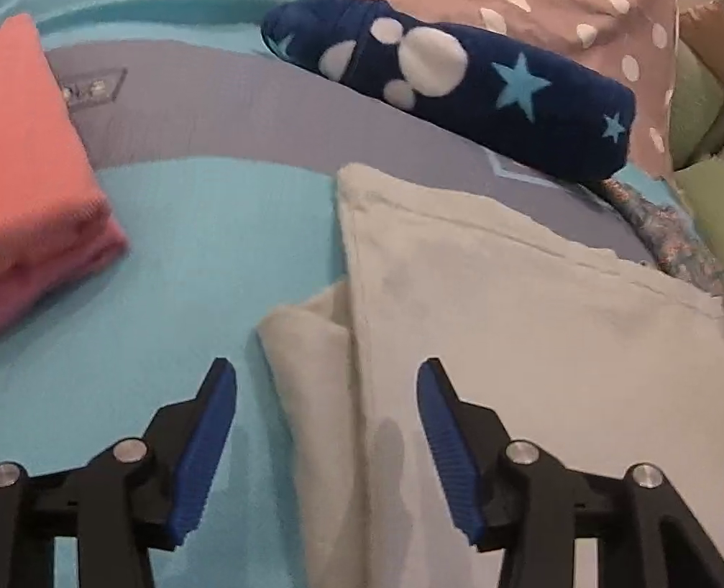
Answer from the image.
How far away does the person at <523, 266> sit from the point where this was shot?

Not visible.

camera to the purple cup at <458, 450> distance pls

Can't see any purple cup.

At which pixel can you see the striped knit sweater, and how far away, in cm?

No striped knit sweater in this image.

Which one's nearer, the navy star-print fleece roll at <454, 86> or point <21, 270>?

Point <21, 270>.

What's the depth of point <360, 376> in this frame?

Approx. 15.0 centimetres.

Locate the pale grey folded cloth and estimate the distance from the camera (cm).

<525, 345>, 20.6 centimetres

